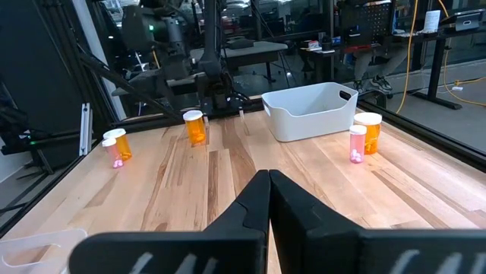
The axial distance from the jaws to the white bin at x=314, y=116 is 39.7cm.
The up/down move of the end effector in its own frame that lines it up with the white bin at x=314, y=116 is 8.3cm down.
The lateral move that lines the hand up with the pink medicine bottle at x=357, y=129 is 17.1cm to the right.
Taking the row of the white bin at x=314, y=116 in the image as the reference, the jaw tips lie below it.
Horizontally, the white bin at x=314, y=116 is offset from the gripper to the right.
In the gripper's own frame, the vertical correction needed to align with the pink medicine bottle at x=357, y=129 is 7.6cm down.
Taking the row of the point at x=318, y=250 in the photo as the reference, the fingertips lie above it.
